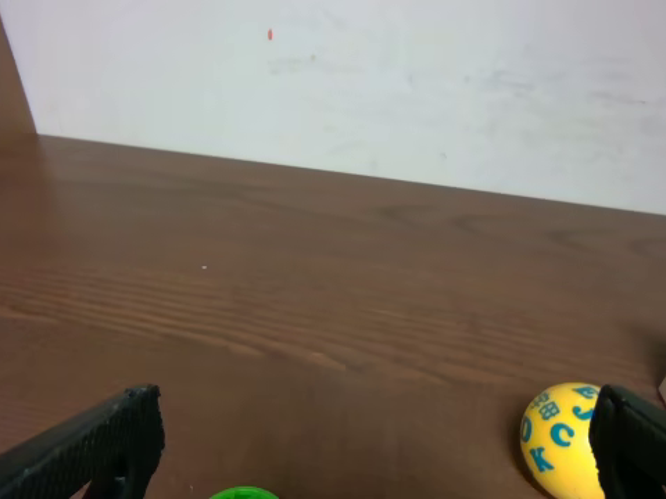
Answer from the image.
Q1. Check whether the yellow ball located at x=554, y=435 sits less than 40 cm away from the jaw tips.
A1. yes

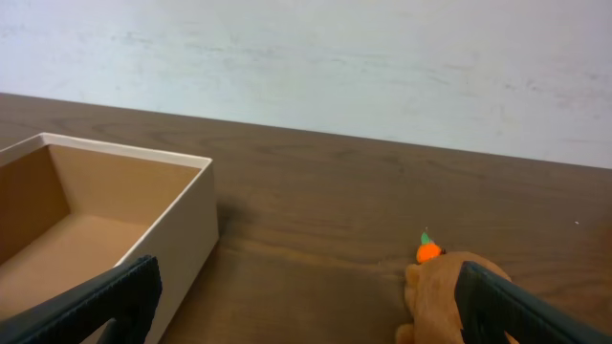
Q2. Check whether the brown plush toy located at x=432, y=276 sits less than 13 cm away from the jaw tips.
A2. no

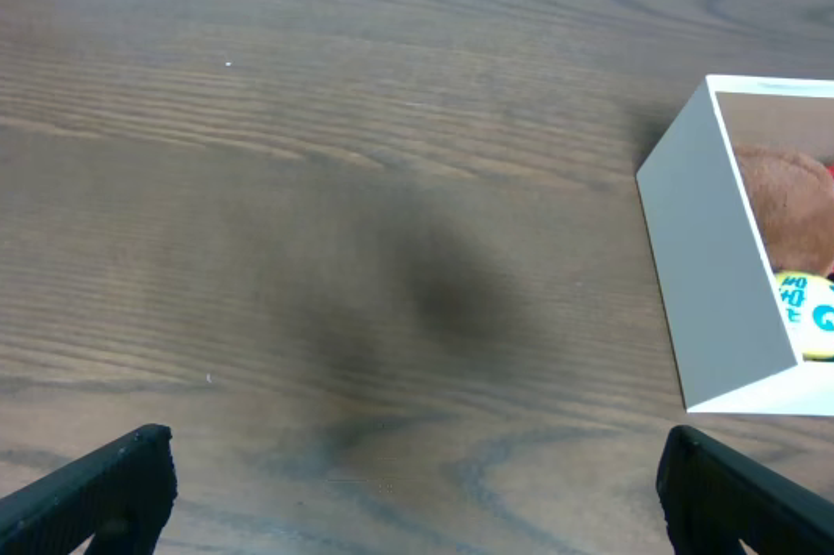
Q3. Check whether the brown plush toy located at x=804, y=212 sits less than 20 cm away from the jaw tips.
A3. no

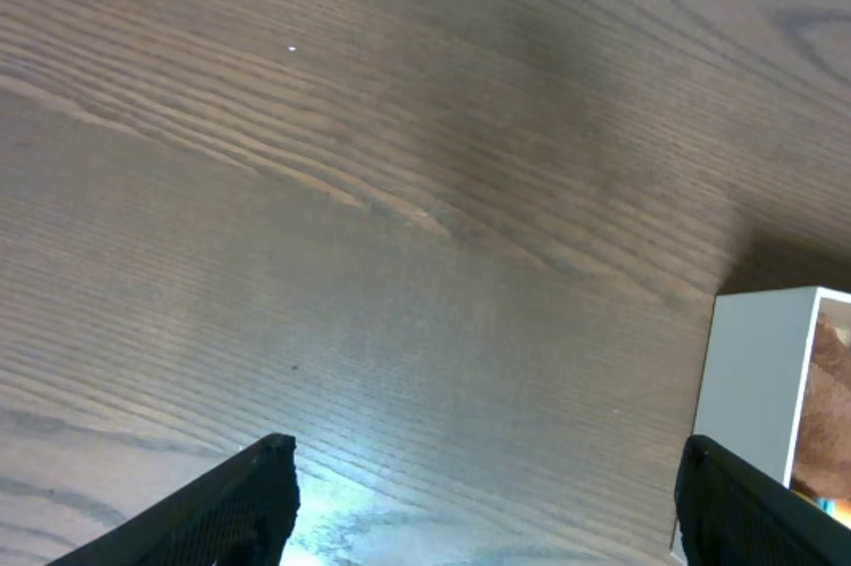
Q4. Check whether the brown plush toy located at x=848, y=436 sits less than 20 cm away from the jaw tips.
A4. no

